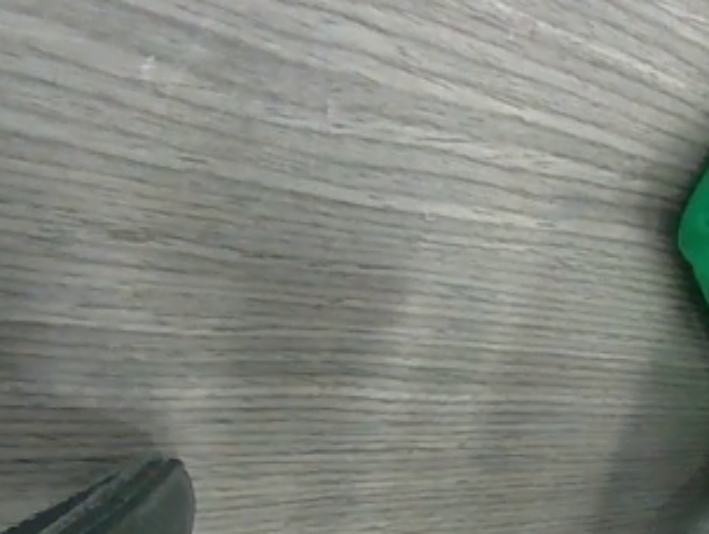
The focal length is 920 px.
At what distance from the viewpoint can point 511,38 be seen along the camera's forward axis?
6.65 inches

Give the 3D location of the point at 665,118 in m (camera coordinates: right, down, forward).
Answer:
(0.068, -0.033, 0.199)

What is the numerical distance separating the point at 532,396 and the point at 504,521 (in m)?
0.032

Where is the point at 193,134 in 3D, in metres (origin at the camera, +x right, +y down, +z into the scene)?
(-0.023, -0.019, 0.141)

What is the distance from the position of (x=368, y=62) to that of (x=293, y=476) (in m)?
0.074

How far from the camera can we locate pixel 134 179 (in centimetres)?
13.8

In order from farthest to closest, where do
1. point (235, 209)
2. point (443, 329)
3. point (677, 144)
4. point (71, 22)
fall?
point (677, 144), point (443, 329), point (235, 209), point (71, 22)

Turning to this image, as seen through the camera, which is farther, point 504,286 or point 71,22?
point 504,286

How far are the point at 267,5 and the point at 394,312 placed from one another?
0.059 metres

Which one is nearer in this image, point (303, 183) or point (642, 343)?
point (303, 183)

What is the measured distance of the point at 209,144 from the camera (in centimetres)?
14.3

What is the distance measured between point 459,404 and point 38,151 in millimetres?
97

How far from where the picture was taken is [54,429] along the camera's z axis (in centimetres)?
14.2

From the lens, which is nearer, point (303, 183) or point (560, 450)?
point (303, 183)

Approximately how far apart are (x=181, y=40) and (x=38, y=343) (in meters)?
0.047

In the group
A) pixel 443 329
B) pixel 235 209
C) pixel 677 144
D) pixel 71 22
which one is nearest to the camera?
pixel 71 22

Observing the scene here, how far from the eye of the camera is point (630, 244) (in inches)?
8.07

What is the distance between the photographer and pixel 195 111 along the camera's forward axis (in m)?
0.140

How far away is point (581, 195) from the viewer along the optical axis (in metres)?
0.191

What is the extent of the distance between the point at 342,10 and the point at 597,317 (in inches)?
3.75

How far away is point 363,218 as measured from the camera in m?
0.162

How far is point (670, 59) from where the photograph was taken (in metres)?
0.194

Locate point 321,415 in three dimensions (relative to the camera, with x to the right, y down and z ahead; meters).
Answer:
(-0.006, 0.027, 0.169)
